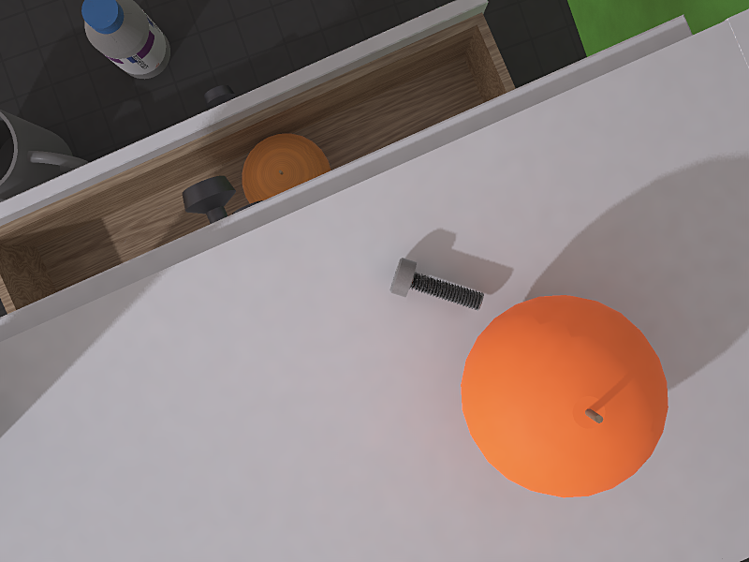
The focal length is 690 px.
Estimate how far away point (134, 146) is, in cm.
55.5
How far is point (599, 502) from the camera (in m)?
0.292
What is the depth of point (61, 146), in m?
0.657
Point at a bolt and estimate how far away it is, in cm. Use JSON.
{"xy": [432, 286], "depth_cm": 28.0}
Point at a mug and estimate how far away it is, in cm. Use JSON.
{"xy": [30, 155], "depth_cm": 58.4}
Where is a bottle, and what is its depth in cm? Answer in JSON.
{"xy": [126, 36], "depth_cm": 59.1}
